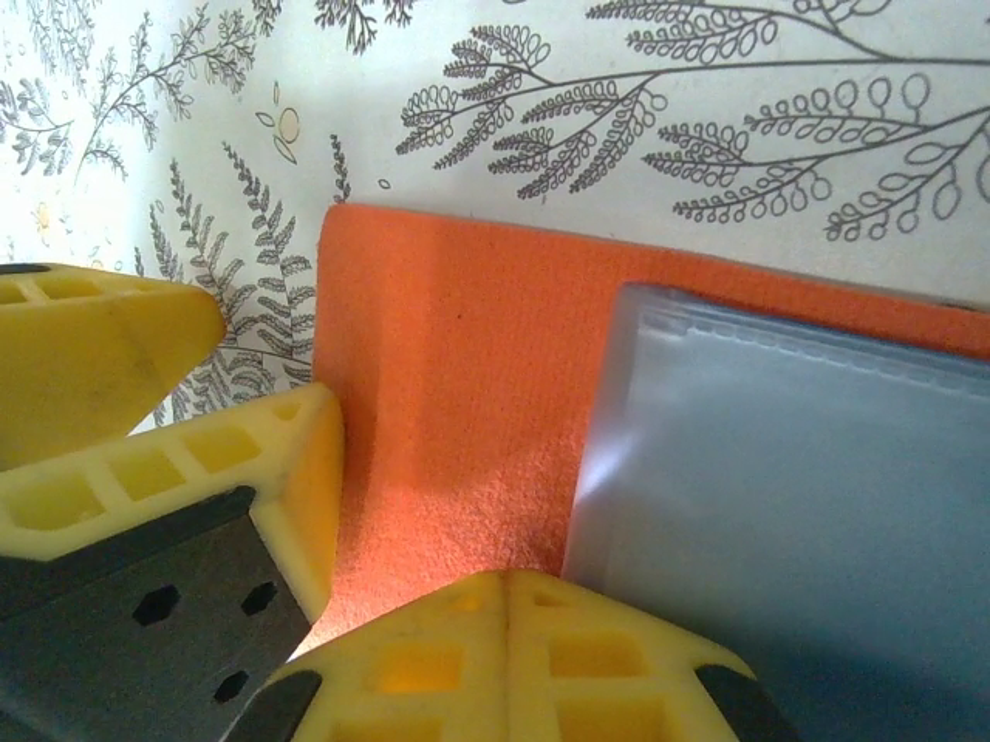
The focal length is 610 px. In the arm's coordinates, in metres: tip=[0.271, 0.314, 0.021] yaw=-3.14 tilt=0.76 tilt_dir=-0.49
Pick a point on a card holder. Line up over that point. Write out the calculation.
Card holder: at (789, 479)
Where the gripper would land: (524, 590)
Offset right in the picture ≈ 0.039 m
Offset up in the picture ≈ 0.025 m
Picture right, in the arm's axes = (cos(yaw), sin(yaw)) = (cos(-3.14), sin(-3.14)) = (-1.000, -0.002)
Picture up, in the arm's axes = (-sin(yaw), cos(yaw)) = (0.002, -1.000)
Move = offset right × picture right + offset up × picture up = 0.039 × (-1.000, -0.002) + 0.025 × (0.002, -1.000) = (-0.039, -0.025) m
Goal = tip + move = (0.271, 0.314) + (-0.039, -0.025) = (0.232, 0.289) m
Length of the move = √((-0.039)² + (-0.025)²) = 0.046 m
Lined up to begin with (within 0.02 m)? 0.046 ≥ 0.02, so no
